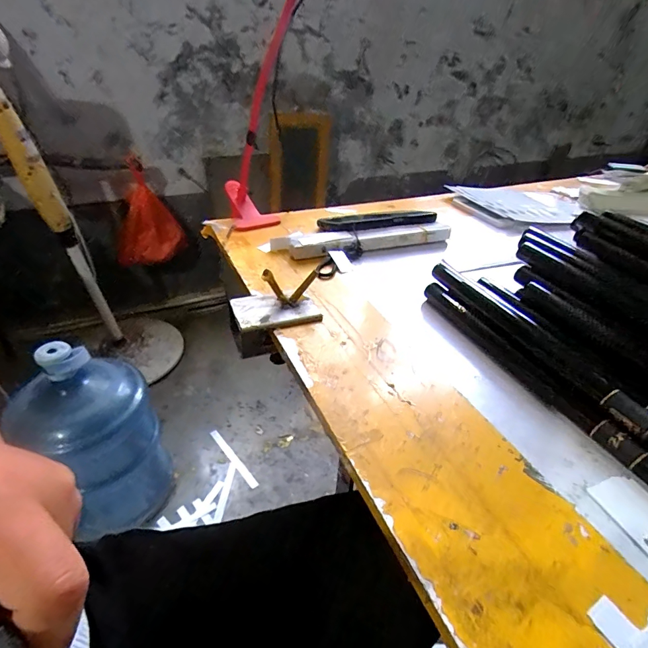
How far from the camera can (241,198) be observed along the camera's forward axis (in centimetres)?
58.6

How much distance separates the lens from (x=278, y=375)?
1.286 meters

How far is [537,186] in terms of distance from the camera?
2.533ft

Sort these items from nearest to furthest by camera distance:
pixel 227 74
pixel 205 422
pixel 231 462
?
pixel 231 462
pixel 205 422
pixel 227 74

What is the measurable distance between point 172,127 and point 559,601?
148.2 cm

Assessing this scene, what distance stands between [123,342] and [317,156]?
37.75 inches

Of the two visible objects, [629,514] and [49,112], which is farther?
[49,112]

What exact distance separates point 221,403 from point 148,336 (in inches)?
15.15

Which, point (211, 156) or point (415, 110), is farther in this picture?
point (415, 110)

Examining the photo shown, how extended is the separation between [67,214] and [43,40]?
492 mm

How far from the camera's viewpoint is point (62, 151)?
3.862 feet

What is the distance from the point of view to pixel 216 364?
1.313 metres

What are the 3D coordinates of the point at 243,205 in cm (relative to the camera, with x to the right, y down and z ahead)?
(-12.3, -18.1, 58.4)

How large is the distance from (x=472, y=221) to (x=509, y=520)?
19.88 inches

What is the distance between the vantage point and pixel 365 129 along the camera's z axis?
158.8 centimetres

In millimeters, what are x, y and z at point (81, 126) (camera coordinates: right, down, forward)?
(-740, -601, 1165)

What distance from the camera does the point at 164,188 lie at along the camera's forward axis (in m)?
1.372

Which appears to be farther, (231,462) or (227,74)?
(227,74)

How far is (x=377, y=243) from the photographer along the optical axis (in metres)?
0.506

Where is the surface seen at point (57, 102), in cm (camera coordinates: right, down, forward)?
(-78.0, -65.0, 112.2)

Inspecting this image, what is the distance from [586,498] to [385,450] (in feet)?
0.415

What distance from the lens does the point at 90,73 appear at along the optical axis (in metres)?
1.117

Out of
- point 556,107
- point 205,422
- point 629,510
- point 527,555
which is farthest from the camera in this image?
point 556,107
